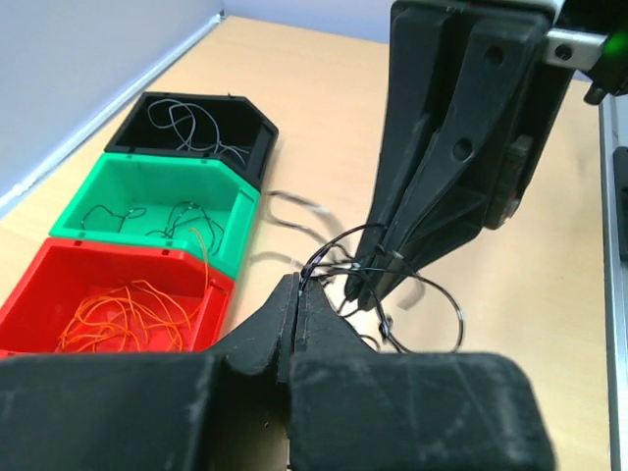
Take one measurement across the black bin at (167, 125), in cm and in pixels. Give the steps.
True span ≈ 18.3 cm
Opposite edges: (129, 113), (272, 148)
Span in pixels = √((272 - 129)² + (148 - 113)²) = 147 px
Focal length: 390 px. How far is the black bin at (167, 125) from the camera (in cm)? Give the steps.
Distance from the camera = focal length · true span / span in pixels = 390 · 18.3 / 147 = 48.6 cm
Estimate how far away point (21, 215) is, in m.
0.48
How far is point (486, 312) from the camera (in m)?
0.40
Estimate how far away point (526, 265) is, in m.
0.43
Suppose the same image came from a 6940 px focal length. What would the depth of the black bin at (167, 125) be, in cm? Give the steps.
Distance from the camera = focal length · true span / span in pixels = 6940 · 18.3 / 147 = 864.0 cm
